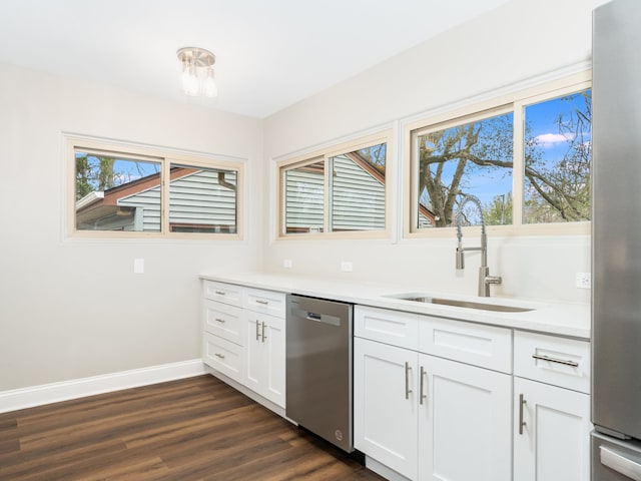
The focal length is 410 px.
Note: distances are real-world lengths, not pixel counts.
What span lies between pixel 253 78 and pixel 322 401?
244 cm

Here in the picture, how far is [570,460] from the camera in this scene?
1.35m

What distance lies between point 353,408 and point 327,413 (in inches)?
8.5

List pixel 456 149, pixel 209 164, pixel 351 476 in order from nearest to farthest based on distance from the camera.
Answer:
pixel 351 476, pixel 456 149, pixel 209 164

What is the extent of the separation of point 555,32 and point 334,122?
1716mm

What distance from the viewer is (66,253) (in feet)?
10.4

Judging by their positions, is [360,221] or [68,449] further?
[360,221]

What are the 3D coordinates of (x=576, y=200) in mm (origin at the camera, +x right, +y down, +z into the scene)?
(1274, -197, 2031)

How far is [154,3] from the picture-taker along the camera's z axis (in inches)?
88.5

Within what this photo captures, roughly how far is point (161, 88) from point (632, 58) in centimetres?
327

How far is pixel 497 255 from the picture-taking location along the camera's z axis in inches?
87.4

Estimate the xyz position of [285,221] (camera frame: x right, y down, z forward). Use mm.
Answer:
(-345, -185, 4070)

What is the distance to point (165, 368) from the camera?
3.58 m

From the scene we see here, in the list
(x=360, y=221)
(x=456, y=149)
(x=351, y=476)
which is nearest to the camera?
(x=351, y=476)

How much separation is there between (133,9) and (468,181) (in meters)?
2.19

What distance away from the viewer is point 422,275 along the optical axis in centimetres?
261

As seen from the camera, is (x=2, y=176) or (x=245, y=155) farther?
(x=245, y=155)

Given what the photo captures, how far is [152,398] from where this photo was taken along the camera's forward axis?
3162mm

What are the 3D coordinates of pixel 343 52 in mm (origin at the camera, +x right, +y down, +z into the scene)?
(155, -1291, 2805)

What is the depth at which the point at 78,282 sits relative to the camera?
3.22m

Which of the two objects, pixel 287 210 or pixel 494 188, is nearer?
pixel 494 188

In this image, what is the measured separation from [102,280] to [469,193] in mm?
2876

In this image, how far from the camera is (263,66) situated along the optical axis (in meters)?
3.04
